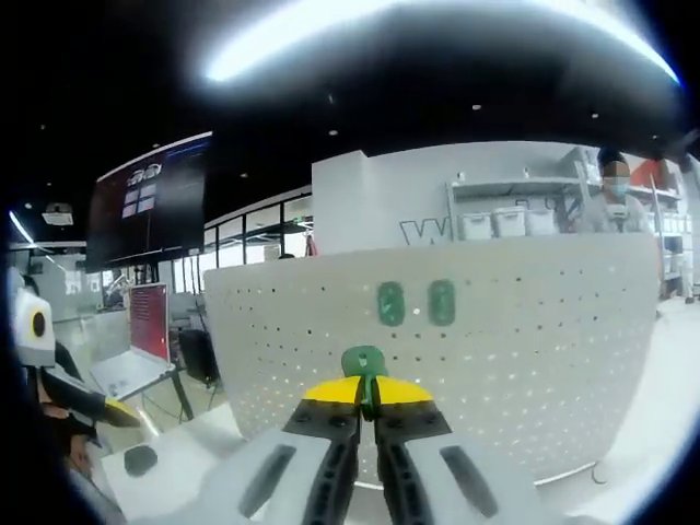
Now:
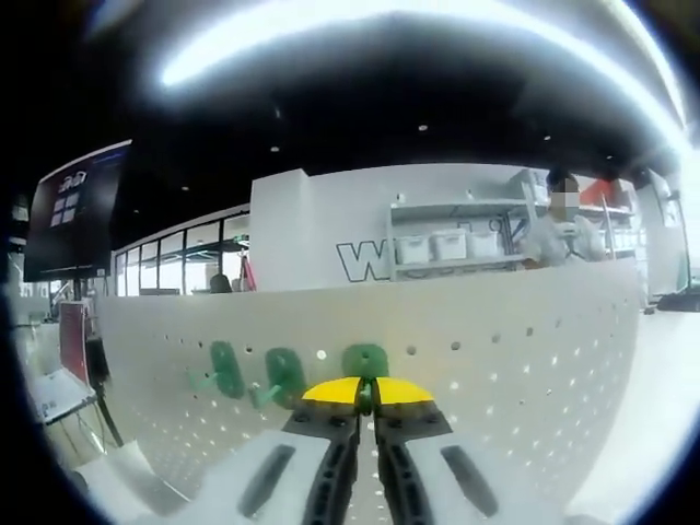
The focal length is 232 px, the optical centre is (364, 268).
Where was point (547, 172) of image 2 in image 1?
[598, 150]
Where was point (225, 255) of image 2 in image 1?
[287, 236]
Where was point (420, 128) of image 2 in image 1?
[474, 107]
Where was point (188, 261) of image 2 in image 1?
[248, 245]
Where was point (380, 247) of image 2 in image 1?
[442, 224]
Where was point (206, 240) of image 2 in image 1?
[265, 223]
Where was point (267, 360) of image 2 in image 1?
[428, 288]
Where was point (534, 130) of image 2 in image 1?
[581, 108]
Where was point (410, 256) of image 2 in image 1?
[473, 233]
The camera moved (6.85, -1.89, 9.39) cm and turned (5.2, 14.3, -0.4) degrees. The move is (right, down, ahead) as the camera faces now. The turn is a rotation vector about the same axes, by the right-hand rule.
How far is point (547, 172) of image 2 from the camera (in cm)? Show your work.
Match in image 1: (598, 150)
Lens distortion: too large to triangulate
Depth by eye ≈ 243.5 cm
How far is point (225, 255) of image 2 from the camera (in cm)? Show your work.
Match in image 1: (287, 236)
Lens distortion: too large to triangulate
Depth by eye ≈ 348.2 cm
